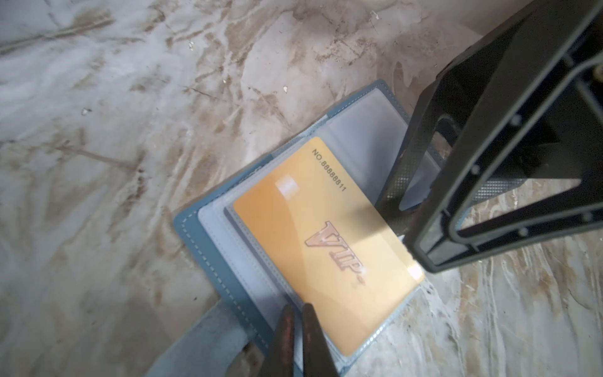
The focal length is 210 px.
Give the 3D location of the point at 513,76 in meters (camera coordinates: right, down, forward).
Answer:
(0.064, -0.034, 0.063)

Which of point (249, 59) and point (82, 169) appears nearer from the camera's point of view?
point (82, 169)

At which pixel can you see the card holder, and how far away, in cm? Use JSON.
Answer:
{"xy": [209, 248], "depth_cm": 9.7}

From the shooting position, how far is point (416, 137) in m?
0.10

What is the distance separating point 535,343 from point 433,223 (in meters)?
0.14

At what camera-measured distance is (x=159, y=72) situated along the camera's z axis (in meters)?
0.12

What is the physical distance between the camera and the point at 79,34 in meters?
0.11

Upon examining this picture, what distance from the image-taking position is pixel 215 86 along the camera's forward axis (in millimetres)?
123

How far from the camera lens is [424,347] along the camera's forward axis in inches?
4.61

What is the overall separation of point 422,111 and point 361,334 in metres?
0.11

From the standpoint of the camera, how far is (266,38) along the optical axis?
13.9 cm

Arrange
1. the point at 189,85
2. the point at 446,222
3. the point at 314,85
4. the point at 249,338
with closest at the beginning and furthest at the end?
1. the point at 446,222
2. the point at 249,338
3. the point at 189,85
4. the point at 314,85

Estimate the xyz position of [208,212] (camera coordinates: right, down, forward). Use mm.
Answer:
(-41, 6, 99)

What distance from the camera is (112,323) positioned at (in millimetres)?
87

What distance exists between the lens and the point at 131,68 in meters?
0.11

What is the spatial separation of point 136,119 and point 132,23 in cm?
5.7

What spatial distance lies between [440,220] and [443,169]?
0.65 inches

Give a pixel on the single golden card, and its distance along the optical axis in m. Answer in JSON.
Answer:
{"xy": [326, 248], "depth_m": 0.102}

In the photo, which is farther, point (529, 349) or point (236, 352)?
point (529, 349)
